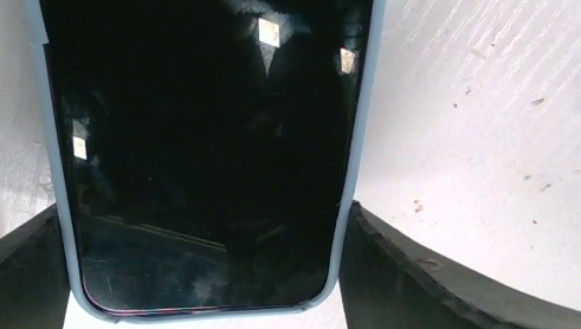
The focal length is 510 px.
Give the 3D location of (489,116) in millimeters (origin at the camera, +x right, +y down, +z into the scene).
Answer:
(58, -14, 161)

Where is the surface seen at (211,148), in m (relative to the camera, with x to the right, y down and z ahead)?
(-0.020, -0.004, 0.126)

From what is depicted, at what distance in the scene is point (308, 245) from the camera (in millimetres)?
144

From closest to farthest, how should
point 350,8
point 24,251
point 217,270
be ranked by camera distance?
point 24,251, point 350,8, point 217,270

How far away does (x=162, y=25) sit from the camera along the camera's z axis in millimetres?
110

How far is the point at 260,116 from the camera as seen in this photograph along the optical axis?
125mm

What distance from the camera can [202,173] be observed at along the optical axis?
0.128 m

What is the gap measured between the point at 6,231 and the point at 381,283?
112 mm

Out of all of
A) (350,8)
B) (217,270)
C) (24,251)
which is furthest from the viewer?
(217,270)

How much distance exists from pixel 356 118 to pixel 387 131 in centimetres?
2.6

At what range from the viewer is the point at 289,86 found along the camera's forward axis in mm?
123

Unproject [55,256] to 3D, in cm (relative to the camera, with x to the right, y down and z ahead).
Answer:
(-5.5, 2.2, 11.3)

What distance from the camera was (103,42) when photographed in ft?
0.356

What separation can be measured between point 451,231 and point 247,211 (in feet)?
0.278

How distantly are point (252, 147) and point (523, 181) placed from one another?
3.92 inches

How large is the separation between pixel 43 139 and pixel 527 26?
0.444 ft

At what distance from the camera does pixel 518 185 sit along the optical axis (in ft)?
0.590

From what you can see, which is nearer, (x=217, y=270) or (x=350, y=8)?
(x=350, y=8)

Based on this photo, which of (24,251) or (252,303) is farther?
(252,303)

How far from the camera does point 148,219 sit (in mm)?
131

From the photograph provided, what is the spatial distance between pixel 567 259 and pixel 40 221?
0.614 ft

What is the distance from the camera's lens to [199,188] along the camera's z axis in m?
0.130
